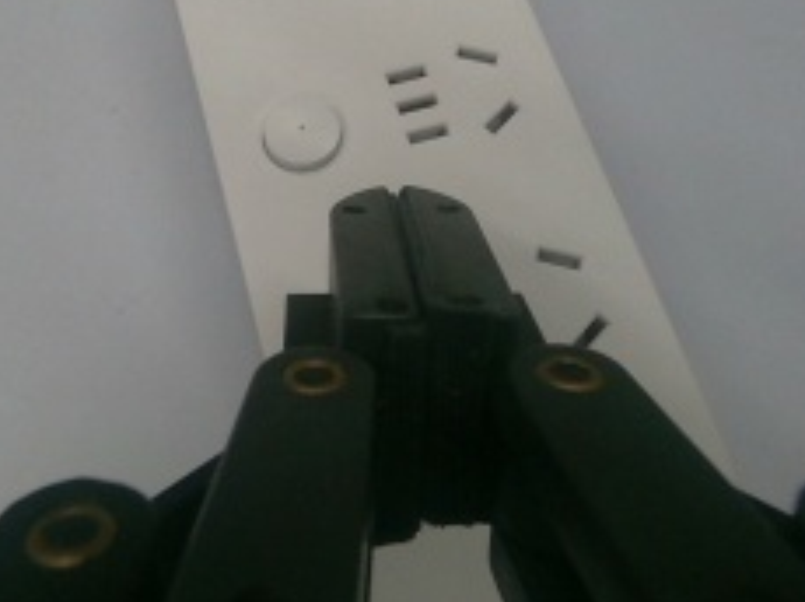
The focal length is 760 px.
How far is the power strip located at (341,8) from where the picture was taken? Use millimetres. Reply in plain English. -> Roughly 149 mm from the viewpoint.
i need the depth for the round button located at (302,134)
Use millimetres. Reply in plain English. -> Maybe 138 mm.
Could a parallel gripper set to 31 mm close around the round button located at (302,134)? -> yes
